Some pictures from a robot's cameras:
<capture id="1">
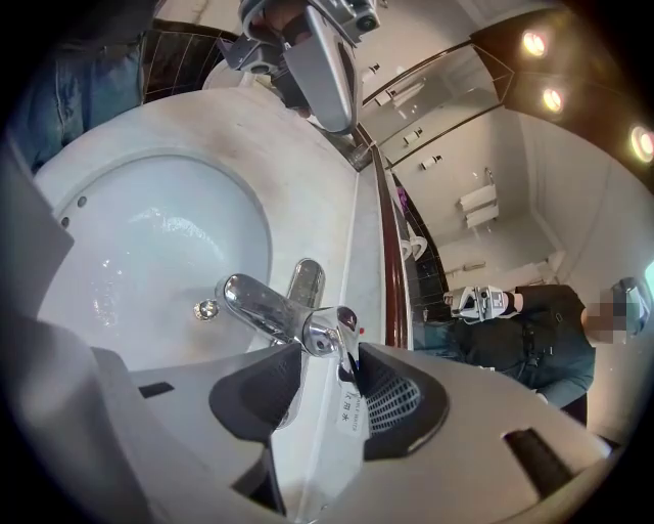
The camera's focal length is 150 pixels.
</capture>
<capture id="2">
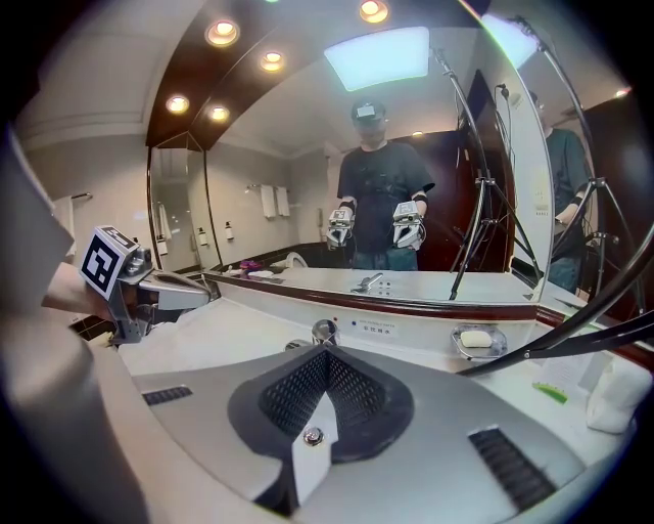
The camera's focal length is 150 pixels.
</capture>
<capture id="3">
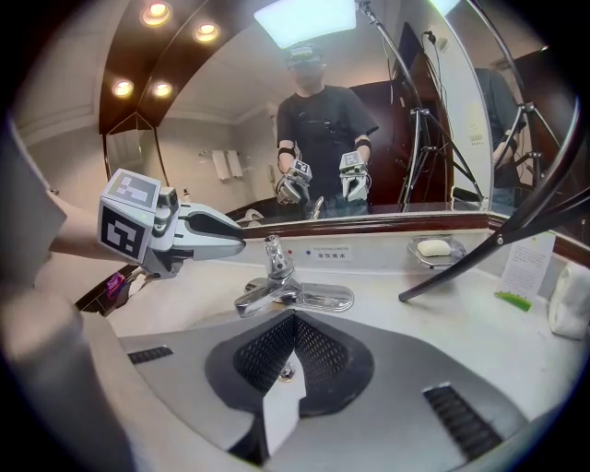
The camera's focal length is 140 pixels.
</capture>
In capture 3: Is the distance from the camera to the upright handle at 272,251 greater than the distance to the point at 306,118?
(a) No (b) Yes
a

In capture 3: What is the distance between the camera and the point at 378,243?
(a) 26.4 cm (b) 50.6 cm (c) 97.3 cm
a

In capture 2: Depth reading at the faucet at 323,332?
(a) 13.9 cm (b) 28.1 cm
b

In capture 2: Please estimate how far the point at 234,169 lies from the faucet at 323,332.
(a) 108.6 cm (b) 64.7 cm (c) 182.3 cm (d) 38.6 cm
c

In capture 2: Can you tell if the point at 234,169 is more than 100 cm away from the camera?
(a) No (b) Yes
b

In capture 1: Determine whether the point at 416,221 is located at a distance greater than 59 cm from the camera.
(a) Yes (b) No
a

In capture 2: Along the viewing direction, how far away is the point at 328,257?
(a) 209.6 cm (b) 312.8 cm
a

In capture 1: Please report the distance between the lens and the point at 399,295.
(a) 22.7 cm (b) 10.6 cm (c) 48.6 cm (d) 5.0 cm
a

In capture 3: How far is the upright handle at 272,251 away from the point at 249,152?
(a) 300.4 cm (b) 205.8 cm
b

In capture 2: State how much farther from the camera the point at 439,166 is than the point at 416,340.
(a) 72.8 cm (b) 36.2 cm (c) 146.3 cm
a

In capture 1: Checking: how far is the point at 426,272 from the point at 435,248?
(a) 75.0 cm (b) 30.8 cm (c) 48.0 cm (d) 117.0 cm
b

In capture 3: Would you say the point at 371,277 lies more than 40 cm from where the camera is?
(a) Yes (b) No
b

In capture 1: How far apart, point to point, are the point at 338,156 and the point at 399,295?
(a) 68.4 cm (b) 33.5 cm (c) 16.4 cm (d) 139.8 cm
a

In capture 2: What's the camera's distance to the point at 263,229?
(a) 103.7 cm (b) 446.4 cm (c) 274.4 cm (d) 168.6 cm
d

